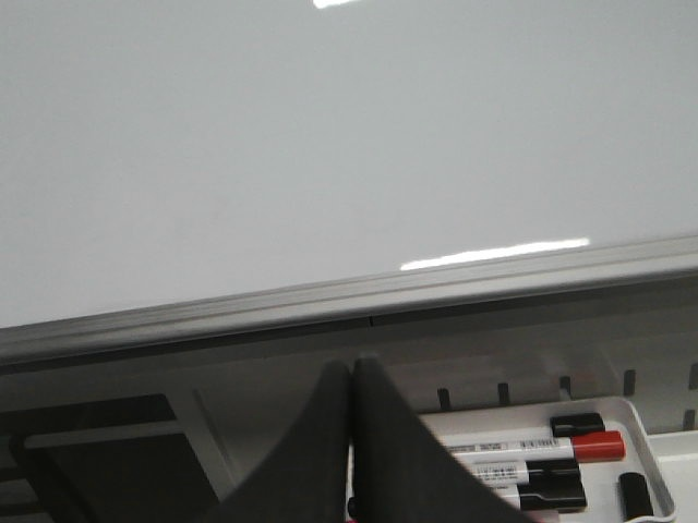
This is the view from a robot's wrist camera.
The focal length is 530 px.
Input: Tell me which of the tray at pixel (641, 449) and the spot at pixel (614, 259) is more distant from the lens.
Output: the tray at pixel (641, 449)
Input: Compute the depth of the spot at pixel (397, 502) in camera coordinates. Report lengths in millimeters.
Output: 64 millimeters
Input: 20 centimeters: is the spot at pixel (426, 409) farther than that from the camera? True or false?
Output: true
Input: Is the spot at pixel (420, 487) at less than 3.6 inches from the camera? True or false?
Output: true
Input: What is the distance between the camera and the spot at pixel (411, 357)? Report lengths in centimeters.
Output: 34.5 centimeters
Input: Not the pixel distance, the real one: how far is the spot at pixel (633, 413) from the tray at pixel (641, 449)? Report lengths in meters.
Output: 0.024 meters
